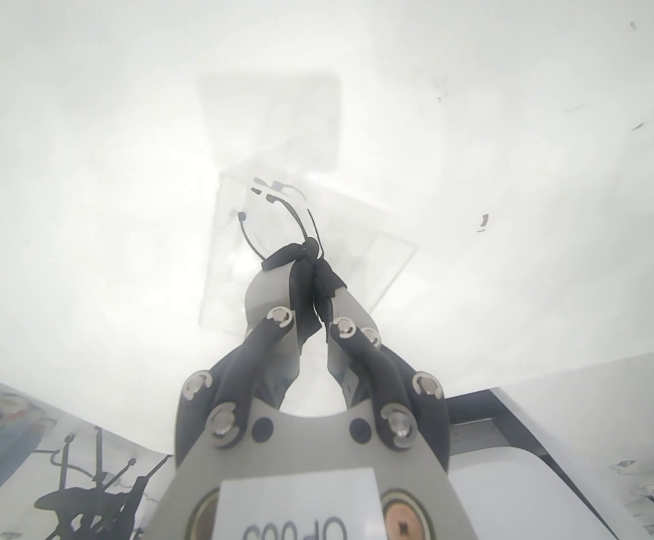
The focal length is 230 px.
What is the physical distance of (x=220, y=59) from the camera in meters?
0.10

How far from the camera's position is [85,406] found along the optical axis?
0.27 m

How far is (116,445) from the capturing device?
189.8 cm

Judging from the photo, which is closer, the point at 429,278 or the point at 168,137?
the point at 168,137

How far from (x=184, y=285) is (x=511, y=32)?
0.749ft

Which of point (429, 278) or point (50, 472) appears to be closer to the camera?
point (429, 278)

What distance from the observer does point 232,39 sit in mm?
100

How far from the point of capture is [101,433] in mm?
1762

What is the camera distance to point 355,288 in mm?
173

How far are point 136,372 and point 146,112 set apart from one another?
0.781 feet

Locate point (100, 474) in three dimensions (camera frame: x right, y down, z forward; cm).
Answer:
(-172.3, 166.0, 183.3)

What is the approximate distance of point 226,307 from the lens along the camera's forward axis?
184 mm

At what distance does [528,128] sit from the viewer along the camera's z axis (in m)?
0.12

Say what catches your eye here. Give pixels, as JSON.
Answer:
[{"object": "clear plastic box", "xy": [368, 241]}, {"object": "printed sheet", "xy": [15, 426]}, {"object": "thin black zip tie", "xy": [293, 212]}]

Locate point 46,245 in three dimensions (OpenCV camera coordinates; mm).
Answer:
(-183, -16, 156)

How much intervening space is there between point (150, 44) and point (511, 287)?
0.847ft

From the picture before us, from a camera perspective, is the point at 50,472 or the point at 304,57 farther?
the point at 50,472

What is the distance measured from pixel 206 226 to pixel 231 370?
0.10m
